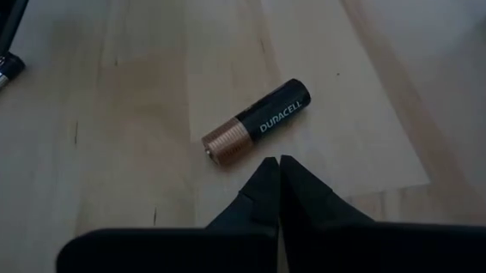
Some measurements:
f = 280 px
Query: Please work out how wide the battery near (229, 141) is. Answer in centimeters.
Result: 1.3
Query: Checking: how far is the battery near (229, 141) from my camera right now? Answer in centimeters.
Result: 10.9
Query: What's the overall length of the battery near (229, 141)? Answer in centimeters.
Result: 4.8
